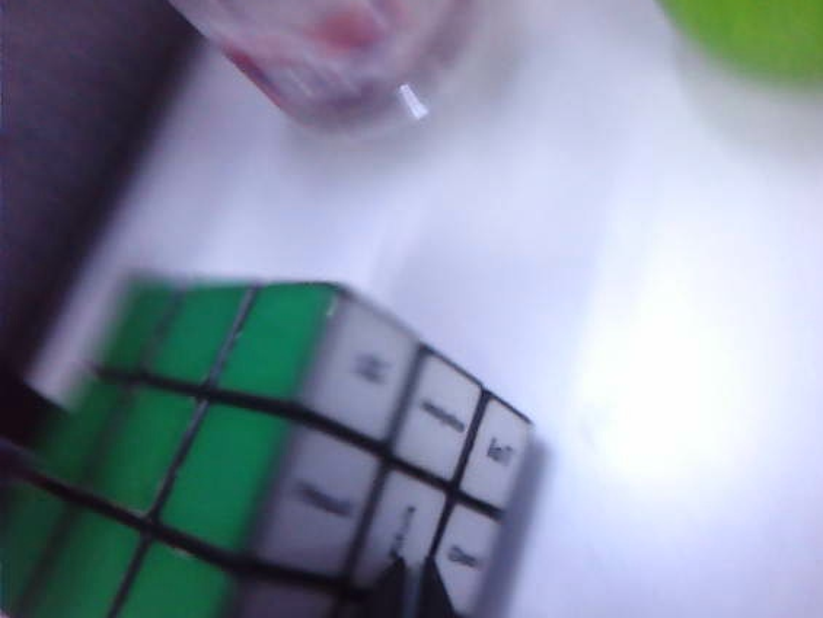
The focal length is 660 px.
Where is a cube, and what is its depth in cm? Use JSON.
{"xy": [267, 442], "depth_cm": 8.4}
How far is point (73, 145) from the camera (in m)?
0.21
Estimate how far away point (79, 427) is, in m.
0.11
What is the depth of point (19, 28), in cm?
26.4
